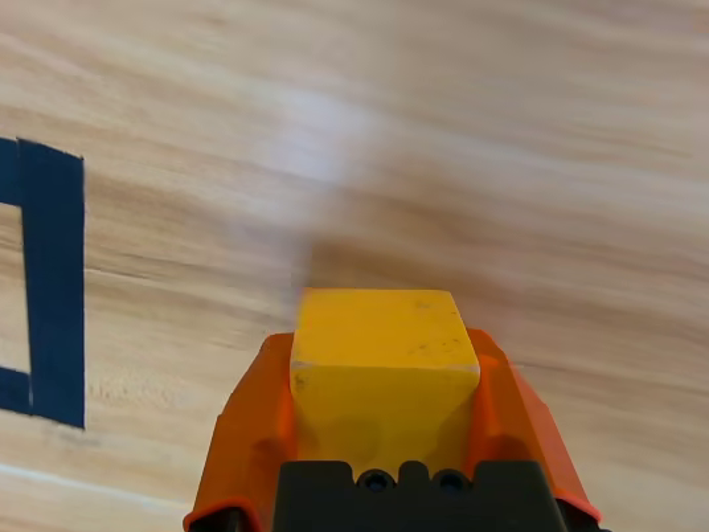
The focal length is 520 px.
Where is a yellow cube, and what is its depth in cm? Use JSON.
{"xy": [384, 355], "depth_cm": 11.6}
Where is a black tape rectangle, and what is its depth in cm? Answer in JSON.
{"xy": [49, 282], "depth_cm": 16.9}
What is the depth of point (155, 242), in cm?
16.1
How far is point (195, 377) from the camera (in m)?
0.182
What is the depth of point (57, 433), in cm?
19.8
